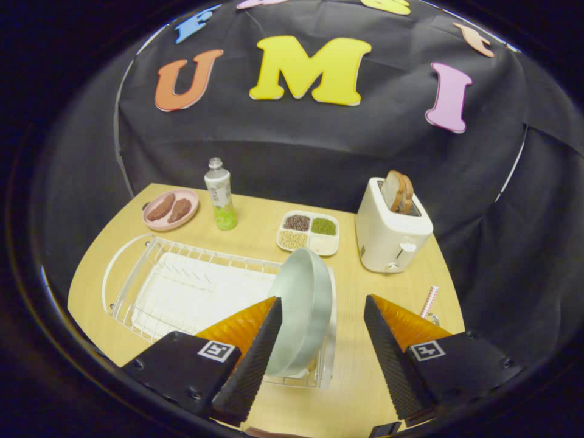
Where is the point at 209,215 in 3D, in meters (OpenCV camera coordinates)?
(-0.285, -0.014, 0.632)

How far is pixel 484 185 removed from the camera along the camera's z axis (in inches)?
19.98

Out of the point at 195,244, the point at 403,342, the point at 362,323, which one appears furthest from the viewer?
the point at 195,244

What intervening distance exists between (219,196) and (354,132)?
1.519 feet

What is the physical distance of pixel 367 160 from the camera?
1.974 ft

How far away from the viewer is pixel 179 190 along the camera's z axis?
0.708m

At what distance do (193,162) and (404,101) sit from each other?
817mm

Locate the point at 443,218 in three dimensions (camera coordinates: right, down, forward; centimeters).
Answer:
(65.1, -0.5, 66.4)

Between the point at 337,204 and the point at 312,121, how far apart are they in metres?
0.369

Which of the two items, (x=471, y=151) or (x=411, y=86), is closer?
(x=411, y=86)

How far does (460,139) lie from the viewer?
444 mm

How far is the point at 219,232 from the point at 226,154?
34.2 cm

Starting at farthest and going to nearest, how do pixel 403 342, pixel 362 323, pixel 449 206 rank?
pixel 449 206 > pixel 362 323 > pixel 403 342

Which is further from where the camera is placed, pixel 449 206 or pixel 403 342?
pixel 449 206

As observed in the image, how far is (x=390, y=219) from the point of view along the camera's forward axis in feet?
1.268

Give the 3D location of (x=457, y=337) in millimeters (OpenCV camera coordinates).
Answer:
(74, 66, 49)

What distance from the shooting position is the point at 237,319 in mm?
107

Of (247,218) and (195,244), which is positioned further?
(247,218)

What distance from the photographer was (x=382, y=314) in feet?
0.345

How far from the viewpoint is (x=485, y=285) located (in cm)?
46.2

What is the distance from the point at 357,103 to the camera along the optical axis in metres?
0.483

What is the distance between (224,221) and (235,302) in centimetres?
27.6

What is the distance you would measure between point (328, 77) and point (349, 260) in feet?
2.106
